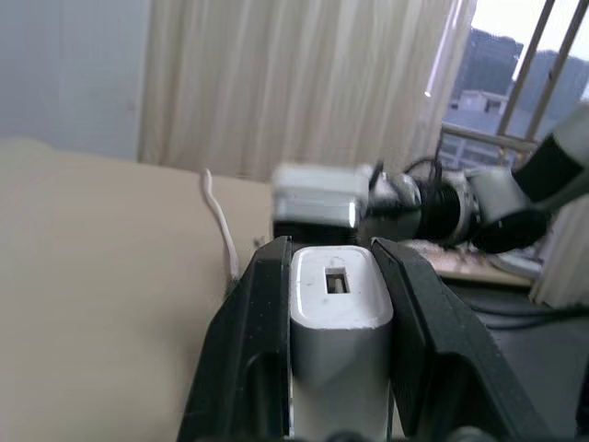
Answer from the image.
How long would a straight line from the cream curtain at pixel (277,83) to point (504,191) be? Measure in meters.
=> 1.016 m.
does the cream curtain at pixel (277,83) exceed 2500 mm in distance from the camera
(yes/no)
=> No.
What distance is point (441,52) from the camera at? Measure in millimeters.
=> 1222 mm.
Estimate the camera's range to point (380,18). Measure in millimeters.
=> 1087 mm.
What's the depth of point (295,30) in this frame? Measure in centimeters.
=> 111.7 cm.
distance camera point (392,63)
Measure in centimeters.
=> 112.7 cm.
